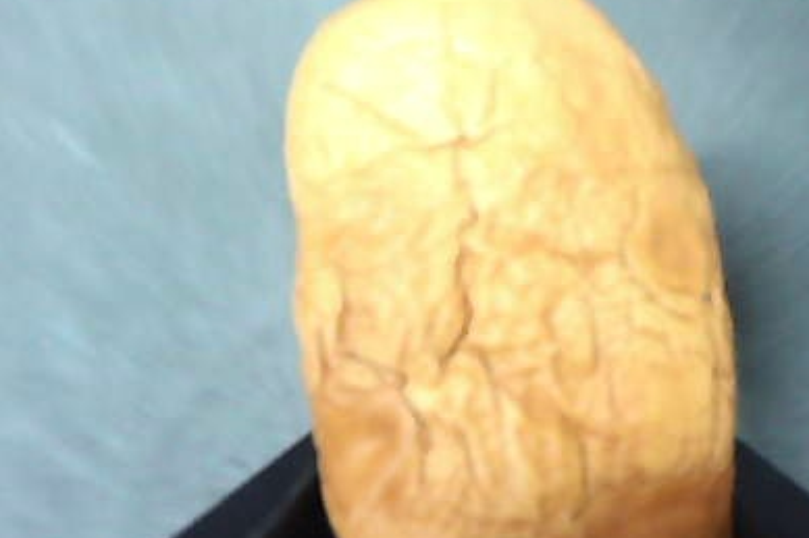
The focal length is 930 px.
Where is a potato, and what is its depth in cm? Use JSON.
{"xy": [516, 318], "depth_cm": 9.6}
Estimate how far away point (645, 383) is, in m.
0.097
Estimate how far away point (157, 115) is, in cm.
18.8
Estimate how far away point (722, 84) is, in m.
0.190
